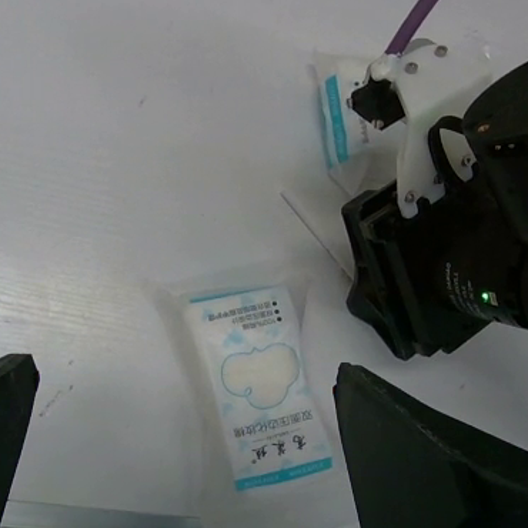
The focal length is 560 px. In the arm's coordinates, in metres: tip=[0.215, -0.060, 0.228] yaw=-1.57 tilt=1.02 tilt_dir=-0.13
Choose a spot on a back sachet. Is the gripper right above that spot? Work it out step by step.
Back sachet: at (333, 113)
Going straight down, the gripper lands at: (122, 376)
Gap right in the image ≈ 0.136 m
Gap up in the image ≈ 0.181 m
Image right, in the arm's axes = (cos(yaw), sin(yaw)) = (cos(-1.57), sin(-1.57)) = (0.001, -1.000)
Image up, in the arm's axes = (-sin(yaw), cos(yaw)) = (1.000, 0.001)
Move = gap right * image right + gap up * image up = 0.136 * (0.001, -1.000) + 0.181 * (1.000, 0.001) = (0.181, -0.136) m
Target = tip + move = (0.215, -0.060) + (0.181, -0.136) = (0.396, -0.196) m
Length of the move = sqrt(0.181^2 + (-0.136)^2) = 0.226 m
Lined up (within 0.02 m)? 0.226 >= 0.02, so no
